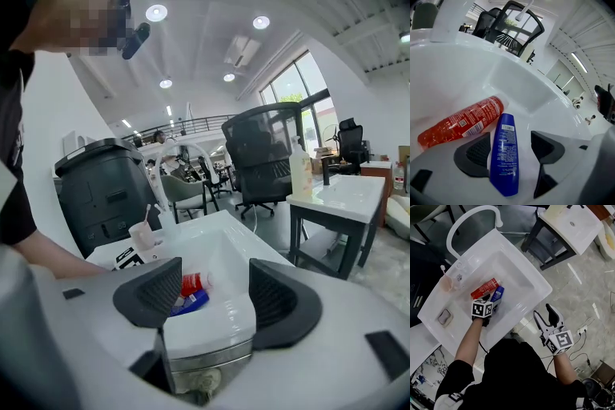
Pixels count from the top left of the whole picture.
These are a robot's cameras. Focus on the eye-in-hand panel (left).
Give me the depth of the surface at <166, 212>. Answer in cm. 44.8
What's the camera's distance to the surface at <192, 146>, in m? 0.401
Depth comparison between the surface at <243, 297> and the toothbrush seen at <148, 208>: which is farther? toothbrush seen at <148, 208>
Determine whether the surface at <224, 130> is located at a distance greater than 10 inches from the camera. yes
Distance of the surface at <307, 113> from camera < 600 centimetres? yes
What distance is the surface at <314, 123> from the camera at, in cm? 260.8
